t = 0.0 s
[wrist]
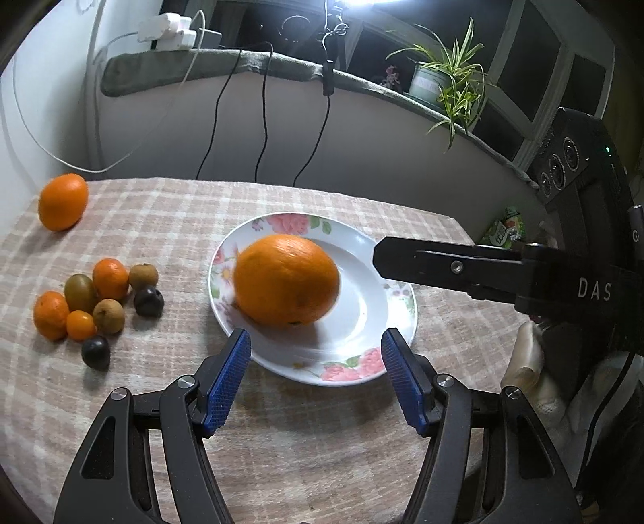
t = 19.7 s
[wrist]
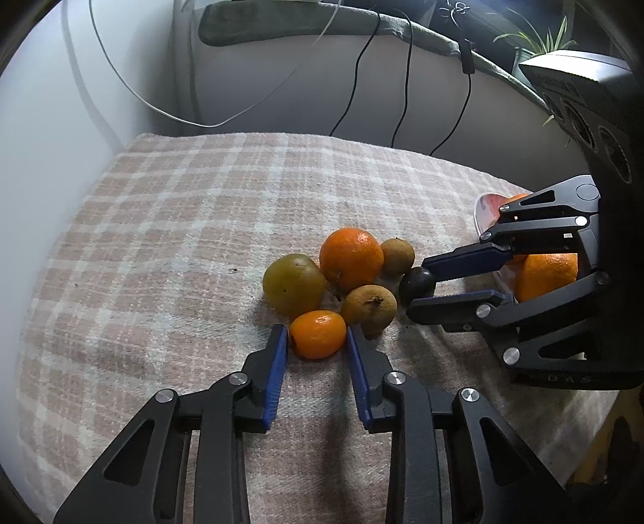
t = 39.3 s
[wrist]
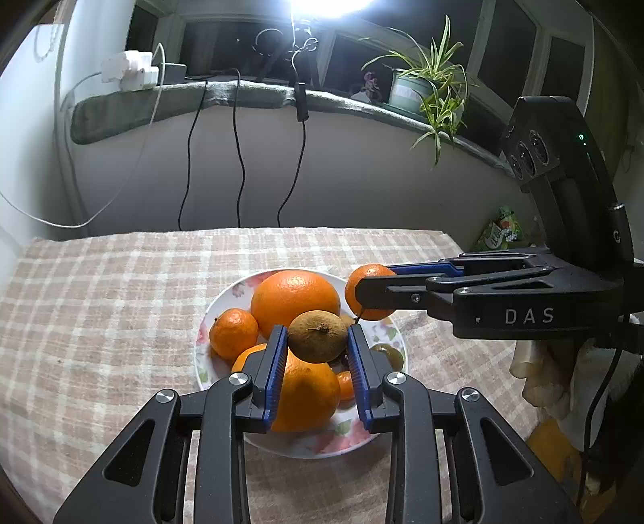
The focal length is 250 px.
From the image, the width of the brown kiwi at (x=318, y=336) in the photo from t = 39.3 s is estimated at 1.1 inches.
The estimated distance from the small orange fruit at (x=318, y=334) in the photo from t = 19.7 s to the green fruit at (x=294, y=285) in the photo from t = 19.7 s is 1.1 inches.
